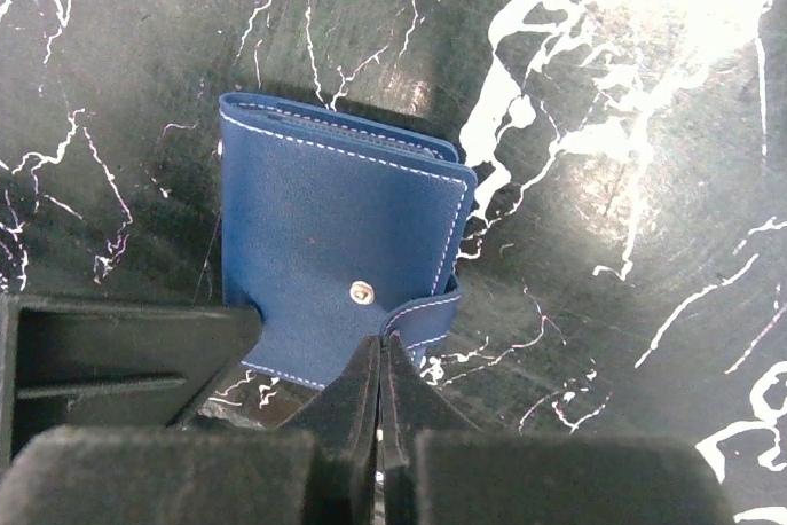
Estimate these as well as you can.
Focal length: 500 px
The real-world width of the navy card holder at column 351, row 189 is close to 75 mm.
